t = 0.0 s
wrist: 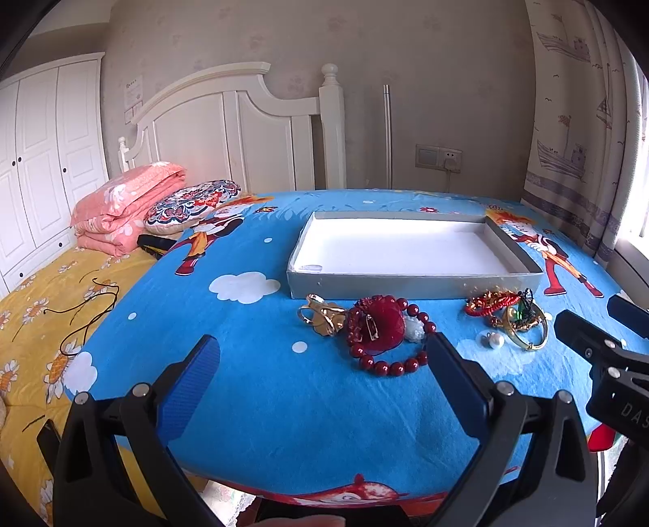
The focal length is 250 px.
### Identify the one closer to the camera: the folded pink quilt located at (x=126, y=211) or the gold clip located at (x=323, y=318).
gold clip

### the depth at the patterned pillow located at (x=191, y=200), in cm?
68.2

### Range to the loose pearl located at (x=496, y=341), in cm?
16.9

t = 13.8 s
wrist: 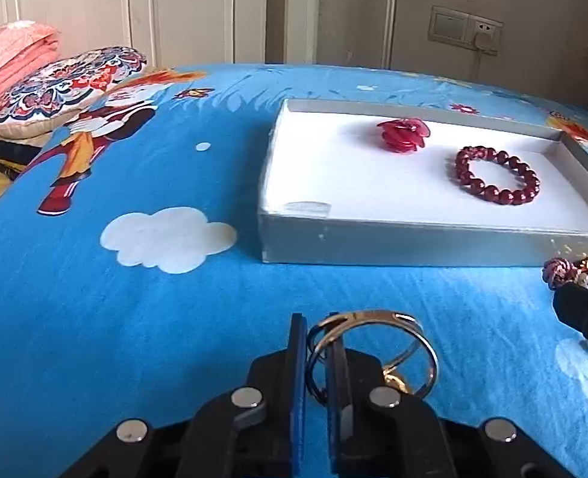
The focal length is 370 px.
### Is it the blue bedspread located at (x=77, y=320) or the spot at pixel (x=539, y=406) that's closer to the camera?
spot at pixel (x=539, y=406)

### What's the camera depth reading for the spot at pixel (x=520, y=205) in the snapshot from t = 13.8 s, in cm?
24.2

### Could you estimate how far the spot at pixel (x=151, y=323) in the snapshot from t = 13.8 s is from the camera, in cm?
16.8

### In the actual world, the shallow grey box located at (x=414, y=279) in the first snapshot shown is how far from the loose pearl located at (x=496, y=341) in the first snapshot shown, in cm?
9.7

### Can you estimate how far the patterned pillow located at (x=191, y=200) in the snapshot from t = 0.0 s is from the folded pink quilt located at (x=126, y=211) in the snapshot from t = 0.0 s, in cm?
39.7

